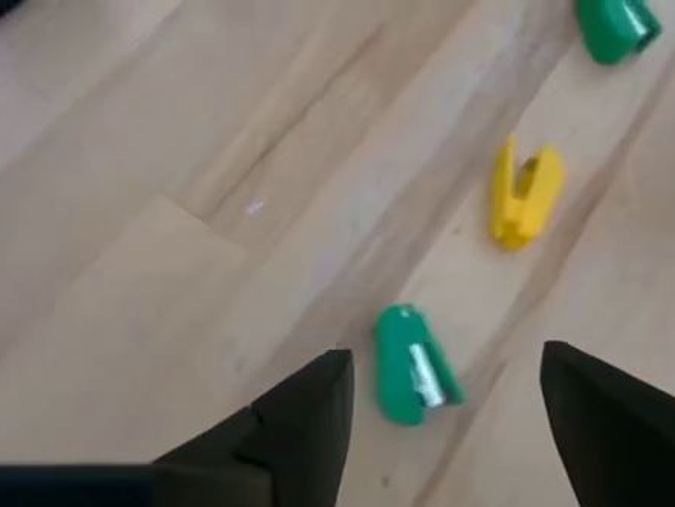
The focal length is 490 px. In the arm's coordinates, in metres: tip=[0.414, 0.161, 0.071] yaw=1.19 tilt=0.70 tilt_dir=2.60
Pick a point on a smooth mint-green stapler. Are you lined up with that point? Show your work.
Smooth mint-green stapler: pixel (419, 387)
Where the gripper would land if lowered vertically: (407, 389)
Offset right in the picture ~ 0.004 m
Offset up in the picture ~ 0.001 m
Picture right, in the arm's axes = (cos(yaw), sin(yaw)) = (cos(1.19), sin(1.19)) = (0.372, 0.928)
Picture up, in the arm's axes = (-sin(yaw), cos(yaw)) = (-0.928, 0.372)
Move = offset right * picture right + offset up * picture up = 0.004 * (0.372, 0.928) + 0.001 * (-0.928, 0.372) = (0.001, 0.004) m
Goal = tip + move = (0.414, 0.161) + (0.001, 0.004) = (0.415, 0.165) m
Distance to move = sqrt(0.001**2 + 0.004**2) = 0.004 m
Lined up (within 0.02 m)? 0.004 < 0.02, so yes
